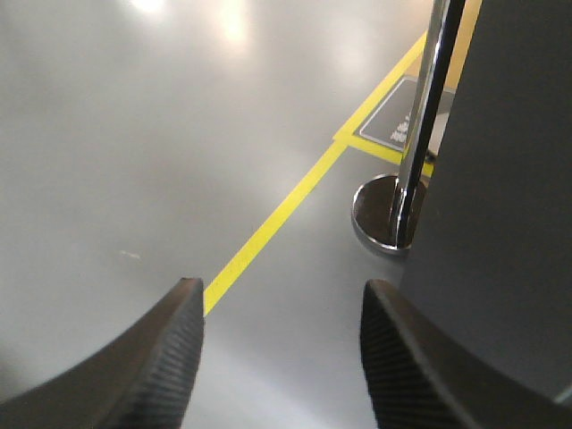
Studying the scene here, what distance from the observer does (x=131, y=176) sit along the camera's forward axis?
1588 mm

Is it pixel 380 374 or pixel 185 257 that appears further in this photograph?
pixel 185 257

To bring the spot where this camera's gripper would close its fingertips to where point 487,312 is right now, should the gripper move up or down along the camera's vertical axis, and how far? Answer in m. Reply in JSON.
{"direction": "down", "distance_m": 0.118}

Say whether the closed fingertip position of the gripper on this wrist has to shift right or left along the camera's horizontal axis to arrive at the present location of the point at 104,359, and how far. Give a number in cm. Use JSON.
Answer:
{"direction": "left", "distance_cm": 3.4}

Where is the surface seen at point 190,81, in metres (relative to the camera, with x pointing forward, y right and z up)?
(1.975, -0.423, 0.526)

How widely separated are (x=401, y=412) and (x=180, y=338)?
4.8 cm

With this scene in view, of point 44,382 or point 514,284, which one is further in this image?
point 44,382

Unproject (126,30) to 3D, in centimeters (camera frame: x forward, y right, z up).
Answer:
(230.3, -82.3, 87.4)

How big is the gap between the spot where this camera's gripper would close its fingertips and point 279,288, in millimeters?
1180

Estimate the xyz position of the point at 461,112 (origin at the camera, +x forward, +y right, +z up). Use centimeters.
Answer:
(59.6, 23.4, 11.8)

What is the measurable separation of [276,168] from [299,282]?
0.478 metres

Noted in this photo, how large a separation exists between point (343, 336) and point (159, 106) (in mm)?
1225

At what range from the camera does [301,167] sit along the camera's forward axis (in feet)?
5.224

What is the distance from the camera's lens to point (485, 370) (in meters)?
0.076

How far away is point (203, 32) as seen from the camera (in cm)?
225.6

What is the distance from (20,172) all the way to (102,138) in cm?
31.1

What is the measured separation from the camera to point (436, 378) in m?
0.077

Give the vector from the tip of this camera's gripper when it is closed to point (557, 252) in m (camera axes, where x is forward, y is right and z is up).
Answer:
(0.304, 0.257, -0.020)

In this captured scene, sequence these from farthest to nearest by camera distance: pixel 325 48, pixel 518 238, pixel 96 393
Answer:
pixel 325 48 > pixel 518 238 > pixel 96 393

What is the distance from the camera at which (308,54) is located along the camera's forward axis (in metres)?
2.071

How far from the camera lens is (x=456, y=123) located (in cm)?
61.6

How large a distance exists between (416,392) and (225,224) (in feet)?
4.540

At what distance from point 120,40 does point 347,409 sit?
2.015 m

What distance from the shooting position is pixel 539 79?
0.424 meters

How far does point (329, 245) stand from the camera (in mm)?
1364

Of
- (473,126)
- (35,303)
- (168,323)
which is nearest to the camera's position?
(168,323)

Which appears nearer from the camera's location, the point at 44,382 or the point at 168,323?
the point at 168,323
